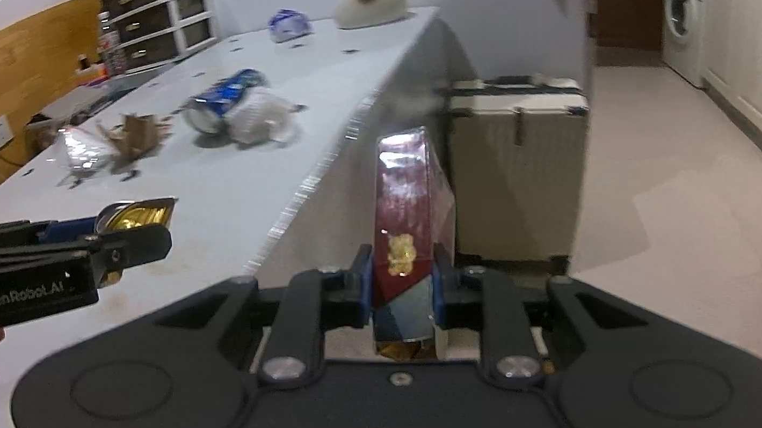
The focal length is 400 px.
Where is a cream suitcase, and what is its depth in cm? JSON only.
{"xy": [516, 132], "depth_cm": 92.4}
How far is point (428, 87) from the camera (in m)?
0.803
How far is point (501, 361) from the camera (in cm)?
5.9
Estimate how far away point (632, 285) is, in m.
1.018
